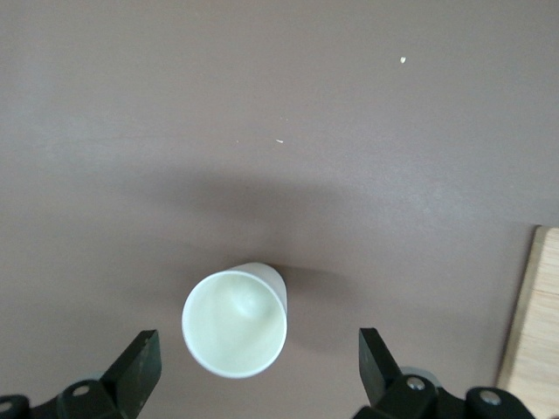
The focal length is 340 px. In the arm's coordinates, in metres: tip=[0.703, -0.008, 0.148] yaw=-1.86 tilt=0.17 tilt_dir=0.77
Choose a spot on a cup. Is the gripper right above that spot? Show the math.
Cup: at (236, 310)
Spot straight below the gripper: (282, 289)
Error right in the image ≈ -0.051 m
Error up in the image ≈ -0.036 m
Image right, in the arm's axes = (cos(yaw), sin(yaw)) = (cos(-1.86), sin(-1.86)) = (-0.285, -0.958)
Image up, in the arm's axes = (-sin(yaw), cos(yaw)) = (0.958, -0.285)
Move = error right × image right + error up × image up = -0.051 × (-0.285, -0.958) + (-0.036) × (0.958, -0.285) = (-0.020, 0.059) m
New position = tip + move = (0.703, -0.008) + (-0.020, 0.059) = (0.683, 0.051) m
Length of the move = √((-0.020)² + 0.059²) = 0.062 m
Lined up (within 0.02 m)? 0.062 ≥ 0.02, so no
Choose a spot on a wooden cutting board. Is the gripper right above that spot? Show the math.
Wooden cutting board: at (528, 374)
Spot straight below the gripper: (282, 289)
Error right in the image ≈ 0.195 m
Error up in the image ≈ -0.082 m
Image right, in the arm's axes = (cos(yaw), sin(yaw)) = (cos(-1.86), sin(-1.86)) = (-0.285, -0.958)
Image up, in the arm's axes = (-sin(yaw), cos(yaw)) = (0.958, -0.285)
Move = error right × image right + error up × image up = 0.195 × (-0.285, -0.958) + (-0.082) × (0.958, -0.285) = (-0.134, -0.163) m
New position = tip + move = (0.703, -0.008) + (-0.134, -0.163) = (0.569, -0.171) m
Length of the move = √((-0.134)² + (-0.163)²) = 0.211 m
Lined up (within 0.02 m)? 0.211 ≥ 0.02, so no
